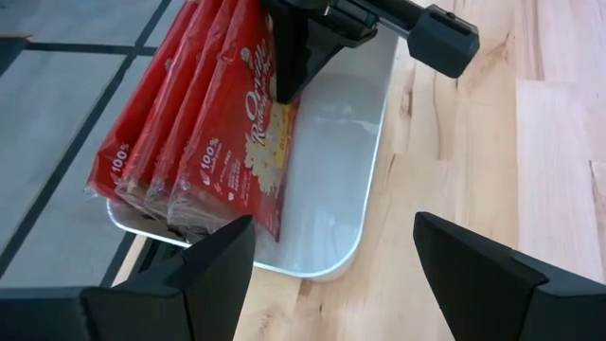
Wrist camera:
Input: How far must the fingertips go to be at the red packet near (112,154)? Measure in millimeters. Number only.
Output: 105
